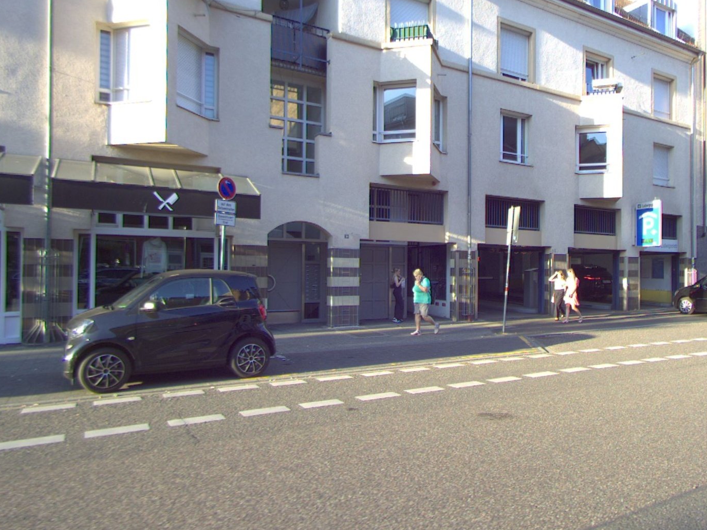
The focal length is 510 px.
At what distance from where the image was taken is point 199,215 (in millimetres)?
12409

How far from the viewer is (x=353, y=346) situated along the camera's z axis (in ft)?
33.5

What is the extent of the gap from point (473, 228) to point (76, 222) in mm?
10311

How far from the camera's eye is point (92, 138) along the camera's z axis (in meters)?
11.2

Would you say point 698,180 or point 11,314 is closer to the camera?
point 11,314

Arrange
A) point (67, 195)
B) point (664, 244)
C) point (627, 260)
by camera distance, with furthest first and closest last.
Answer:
1. point (664, 244)
2. point (627, 260)
3. point (67, 195)

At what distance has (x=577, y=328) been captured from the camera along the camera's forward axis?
519 inches

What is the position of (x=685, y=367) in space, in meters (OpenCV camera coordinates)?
(5.20, 1.55, 7.42)

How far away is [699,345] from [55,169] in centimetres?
1360

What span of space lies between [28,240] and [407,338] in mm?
7875

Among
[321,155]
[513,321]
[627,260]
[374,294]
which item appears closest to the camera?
[321,155]

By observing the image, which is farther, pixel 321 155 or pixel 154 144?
pixel 321 155

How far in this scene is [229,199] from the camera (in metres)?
10.0

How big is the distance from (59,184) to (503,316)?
38.6 ft

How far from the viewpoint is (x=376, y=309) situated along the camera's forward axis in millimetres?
15653

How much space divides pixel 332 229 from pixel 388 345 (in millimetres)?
4312

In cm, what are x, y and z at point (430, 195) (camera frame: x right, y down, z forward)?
(258, -223, 1669)

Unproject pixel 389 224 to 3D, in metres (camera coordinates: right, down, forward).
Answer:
(1.04, -1.10, 14.34)

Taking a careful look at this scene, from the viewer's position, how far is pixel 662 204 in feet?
63.6

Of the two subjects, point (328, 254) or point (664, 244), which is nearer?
point (328, 254)

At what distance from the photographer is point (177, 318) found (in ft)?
23.9

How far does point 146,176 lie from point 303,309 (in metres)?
6.58

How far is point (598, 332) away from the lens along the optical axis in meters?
12.1
